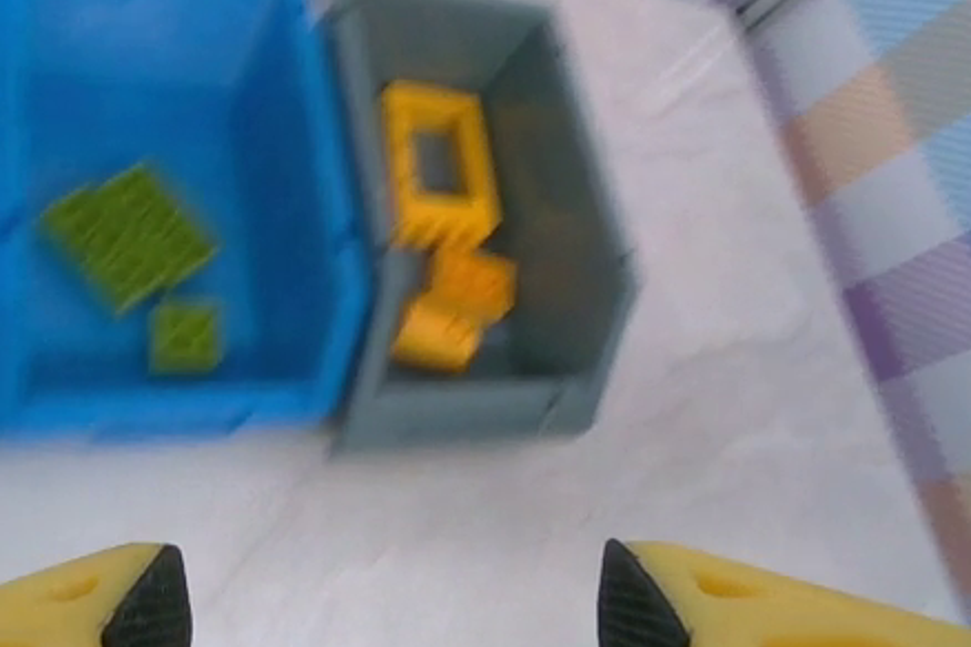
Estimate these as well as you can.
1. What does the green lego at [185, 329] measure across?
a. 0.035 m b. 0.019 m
a. 0.035 m
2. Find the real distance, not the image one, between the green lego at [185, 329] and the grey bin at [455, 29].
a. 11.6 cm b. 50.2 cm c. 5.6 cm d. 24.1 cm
d. 24.1 cm
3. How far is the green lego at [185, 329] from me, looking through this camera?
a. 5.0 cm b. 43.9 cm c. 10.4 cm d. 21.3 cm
b. 43.9 cm
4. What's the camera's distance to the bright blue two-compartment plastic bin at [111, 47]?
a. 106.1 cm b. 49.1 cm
b. 49.1 cm
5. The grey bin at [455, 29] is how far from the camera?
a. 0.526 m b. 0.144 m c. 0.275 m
a. 0.526 m
